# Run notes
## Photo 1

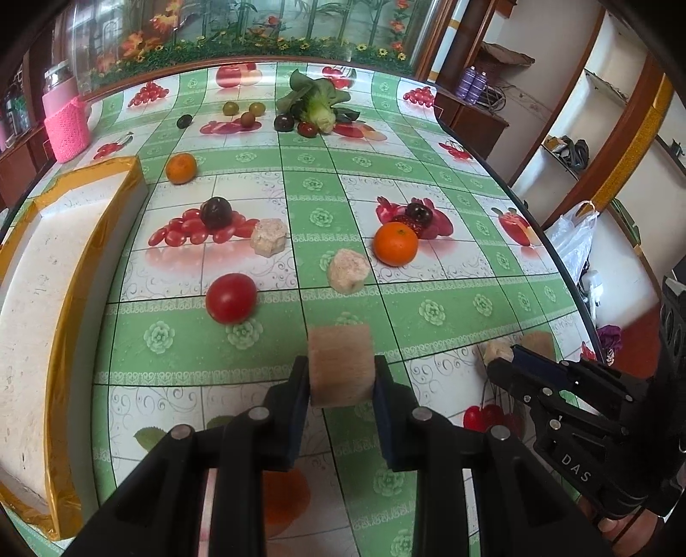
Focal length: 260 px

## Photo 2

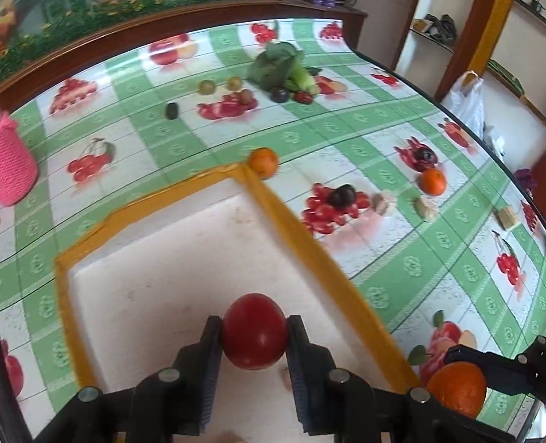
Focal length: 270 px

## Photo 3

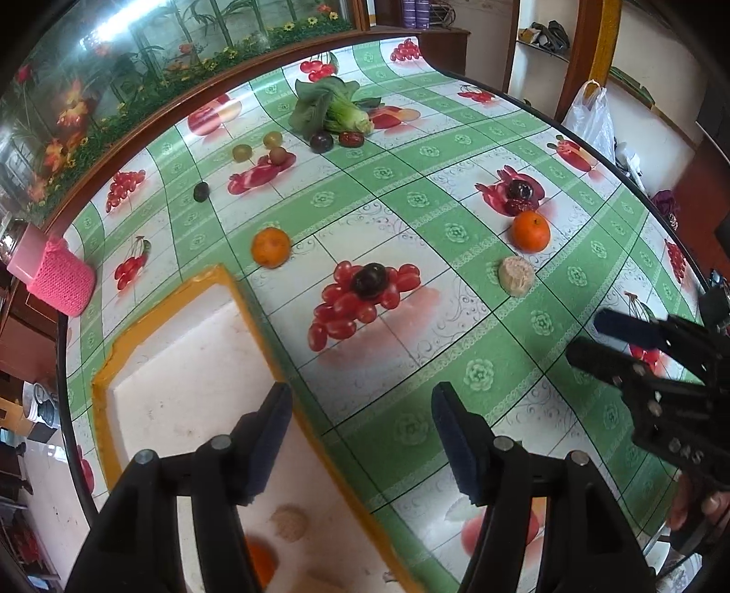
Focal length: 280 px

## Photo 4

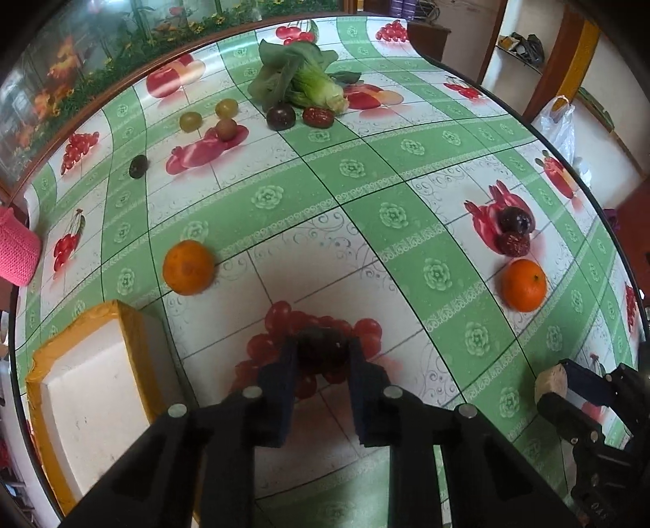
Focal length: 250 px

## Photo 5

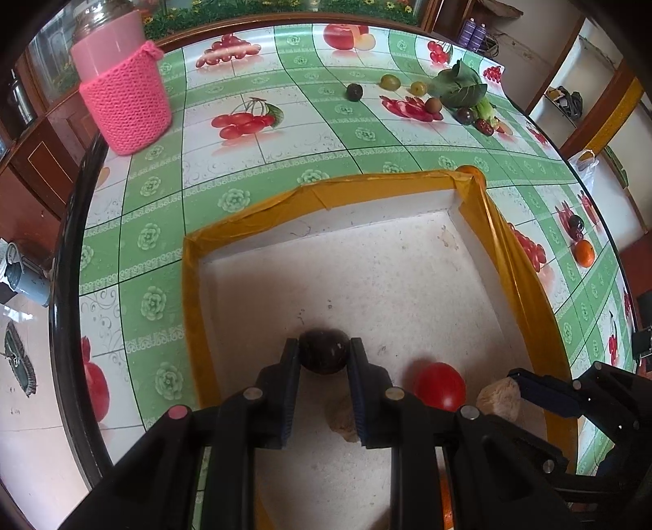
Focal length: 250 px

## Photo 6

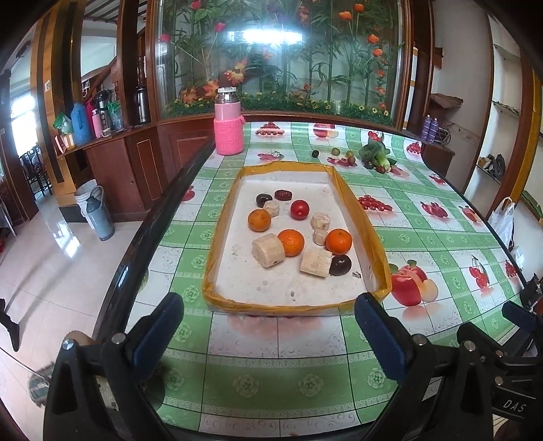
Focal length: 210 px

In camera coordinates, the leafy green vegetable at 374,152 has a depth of 49.3 centimetres.
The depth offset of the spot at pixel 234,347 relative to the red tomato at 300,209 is -13.3 centimetres.
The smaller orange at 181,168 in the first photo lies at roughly 19.4 centimetres from the camera.
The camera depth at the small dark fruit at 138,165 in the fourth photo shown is 18.1 centimetres.
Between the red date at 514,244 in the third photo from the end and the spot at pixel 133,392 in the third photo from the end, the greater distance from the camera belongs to the red date at 514,244 in the third photo from the end.
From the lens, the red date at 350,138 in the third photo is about 27.2 centimetres away.
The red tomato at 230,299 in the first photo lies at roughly 13.7 centimetres from the camera.
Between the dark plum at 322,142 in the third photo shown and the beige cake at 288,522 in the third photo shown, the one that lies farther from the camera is the dark plum.
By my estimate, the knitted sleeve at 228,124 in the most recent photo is 46.8 centimetres from the camera.
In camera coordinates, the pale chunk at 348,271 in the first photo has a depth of 17.6 centimetres.
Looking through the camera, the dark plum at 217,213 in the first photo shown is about 17.4 centimetres away.
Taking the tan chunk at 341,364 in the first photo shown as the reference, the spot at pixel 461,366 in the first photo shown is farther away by 7.0 centimetres.
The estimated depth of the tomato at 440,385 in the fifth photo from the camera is 10.6 centimetres.
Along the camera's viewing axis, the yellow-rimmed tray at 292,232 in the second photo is 20.6 centimetres out.
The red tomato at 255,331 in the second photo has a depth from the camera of 9.7 centimetres.
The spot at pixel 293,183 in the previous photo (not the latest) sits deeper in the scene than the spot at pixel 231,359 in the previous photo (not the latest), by 4.7 centimetres.
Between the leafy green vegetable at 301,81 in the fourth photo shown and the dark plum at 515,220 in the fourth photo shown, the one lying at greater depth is the leafy green vegetable.
